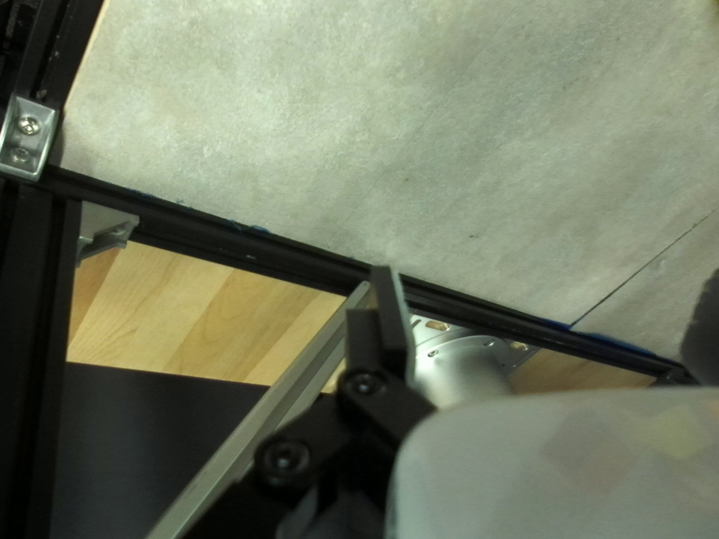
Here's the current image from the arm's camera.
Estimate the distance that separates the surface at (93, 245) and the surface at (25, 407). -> It's about 10.6cm.
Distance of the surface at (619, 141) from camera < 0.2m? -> no
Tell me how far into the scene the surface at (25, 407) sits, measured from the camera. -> Estimated at 16.7cm.
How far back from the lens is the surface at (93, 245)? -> About 25.3cm.
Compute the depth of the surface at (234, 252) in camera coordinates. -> It's 30.8cm away.
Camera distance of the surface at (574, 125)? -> Looks like 34.8cm.
